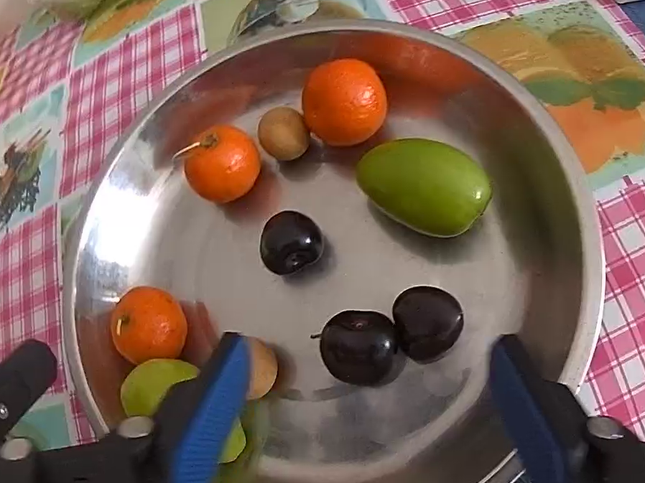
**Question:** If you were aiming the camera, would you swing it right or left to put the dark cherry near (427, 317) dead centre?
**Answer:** right

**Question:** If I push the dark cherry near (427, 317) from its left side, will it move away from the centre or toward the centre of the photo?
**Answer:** away from the centre

